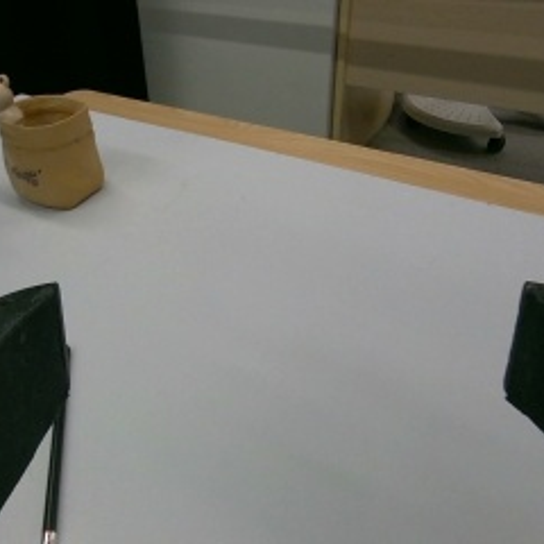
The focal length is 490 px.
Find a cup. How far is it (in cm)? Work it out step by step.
Pixel: (51, 153)
Opposite edges: (36, 95), (64, 208)
Apparent span = √((64 - 36)² + (208 - 95)²) = 116 px
Physical span ≈ 10.3 cm
Distance from the camera = focal length × physical span / apparent span = 490 × 10.3 / 116 = 43.5 cm
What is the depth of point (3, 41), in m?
1.313
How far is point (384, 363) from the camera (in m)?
0.282
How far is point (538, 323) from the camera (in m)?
0.086
